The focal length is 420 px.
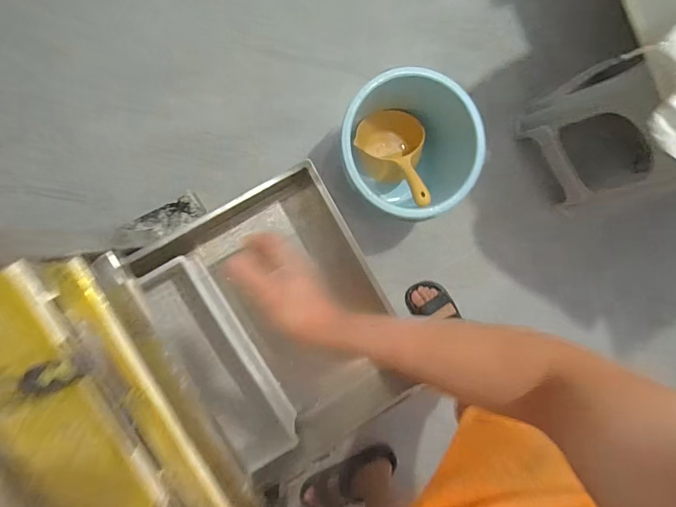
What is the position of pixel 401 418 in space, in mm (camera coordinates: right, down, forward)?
(194, 497, 1244)

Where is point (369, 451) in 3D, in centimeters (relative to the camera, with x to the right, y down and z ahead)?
(9.5, 58.0, 121.8)

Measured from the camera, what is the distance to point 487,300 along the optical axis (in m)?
1.31

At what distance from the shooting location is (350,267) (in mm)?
1150

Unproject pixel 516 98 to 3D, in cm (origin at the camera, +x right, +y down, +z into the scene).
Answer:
(53.1, -45.7, 120.0)

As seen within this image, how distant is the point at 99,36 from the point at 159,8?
16.6 cm

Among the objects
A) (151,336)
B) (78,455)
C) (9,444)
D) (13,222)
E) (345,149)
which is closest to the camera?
(9,444)

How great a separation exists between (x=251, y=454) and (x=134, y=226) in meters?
0.62

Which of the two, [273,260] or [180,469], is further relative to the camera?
[273,260]

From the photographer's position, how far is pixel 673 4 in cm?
69.4

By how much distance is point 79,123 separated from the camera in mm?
1128

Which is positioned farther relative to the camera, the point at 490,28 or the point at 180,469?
the point at 490,28

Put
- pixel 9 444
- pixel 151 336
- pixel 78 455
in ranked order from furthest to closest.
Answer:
pixel 151 336
pixel 78 455
pixel 9 444

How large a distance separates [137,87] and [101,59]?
0.334 feet

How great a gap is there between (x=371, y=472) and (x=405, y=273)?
58.2 centimetres

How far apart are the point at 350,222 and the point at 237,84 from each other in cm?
49.6

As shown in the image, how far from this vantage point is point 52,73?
1.09 meters

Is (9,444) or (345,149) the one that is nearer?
(9,444)

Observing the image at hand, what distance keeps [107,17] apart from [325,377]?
3.668ft

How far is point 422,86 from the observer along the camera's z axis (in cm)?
109.7

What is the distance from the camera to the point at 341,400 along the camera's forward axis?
123.0cm

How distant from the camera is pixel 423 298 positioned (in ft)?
3.92

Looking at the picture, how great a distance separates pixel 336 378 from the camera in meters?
1.23
